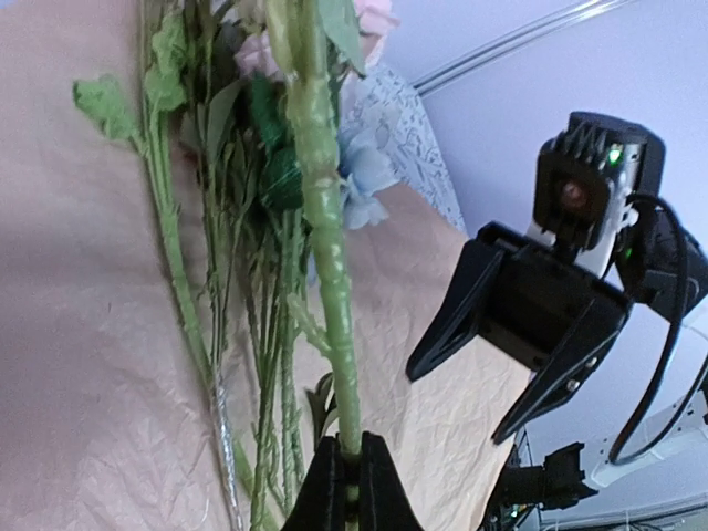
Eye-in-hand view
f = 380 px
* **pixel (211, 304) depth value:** 207 mm
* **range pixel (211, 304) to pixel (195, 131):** 105 mm
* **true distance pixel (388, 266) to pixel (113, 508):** 274 mm
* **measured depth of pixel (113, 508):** 119 mm
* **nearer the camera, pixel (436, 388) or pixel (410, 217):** pixel (436, 388)
